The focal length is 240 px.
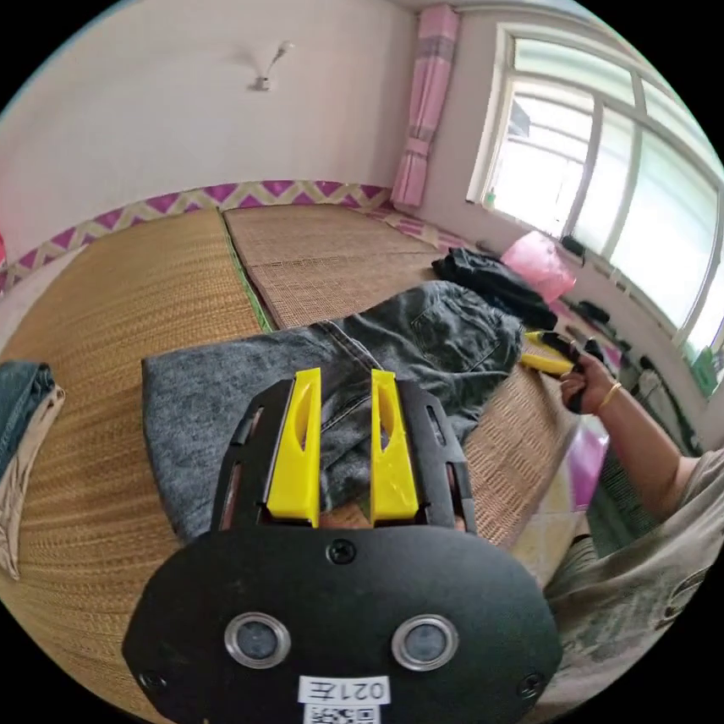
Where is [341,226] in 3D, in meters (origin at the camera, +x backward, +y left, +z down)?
(-1.253, 0.113, -0.787)

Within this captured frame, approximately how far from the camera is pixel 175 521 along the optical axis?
172mm

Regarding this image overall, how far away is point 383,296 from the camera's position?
657 millimetres

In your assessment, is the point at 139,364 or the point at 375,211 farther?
the point at 375,211

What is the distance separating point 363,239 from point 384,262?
0.306 meters

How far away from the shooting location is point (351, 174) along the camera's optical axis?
1.818 meters

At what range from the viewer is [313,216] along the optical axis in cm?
137.2

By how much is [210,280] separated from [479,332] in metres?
0.726

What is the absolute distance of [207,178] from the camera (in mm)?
1237

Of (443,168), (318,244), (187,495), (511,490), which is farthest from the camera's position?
(443,168)

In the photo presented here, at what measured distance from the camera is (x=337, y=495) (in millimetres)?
251

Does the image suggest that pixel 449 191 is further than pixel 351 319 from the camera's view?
Yes

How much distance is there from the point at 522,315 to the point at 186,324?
3.282 feet

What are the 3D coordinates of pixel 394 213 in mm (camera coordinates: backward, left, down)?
(-2010, -322, -1408)

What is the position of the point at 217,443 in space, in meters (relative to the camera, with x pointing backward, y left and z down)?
(-0.256, 0.181, 0.102)

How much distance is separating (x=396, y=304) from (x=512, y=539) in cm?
52.1

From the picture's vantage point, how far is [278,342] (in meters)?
0.403

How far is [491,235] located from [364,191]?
1267 mm

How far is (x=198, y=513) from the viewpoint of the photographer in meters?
0.188

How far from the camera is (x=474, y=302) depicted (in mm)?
628

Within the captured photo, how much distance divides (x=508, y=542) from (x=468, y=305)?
54.6cm

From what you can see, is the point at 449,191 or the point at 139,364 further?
the point at 449,191

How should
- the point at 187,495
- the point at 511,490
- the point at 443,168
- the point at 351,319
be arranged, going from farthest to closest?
the point at 443,168, the point at 351,319, the point at 511,490, the point at 187,495
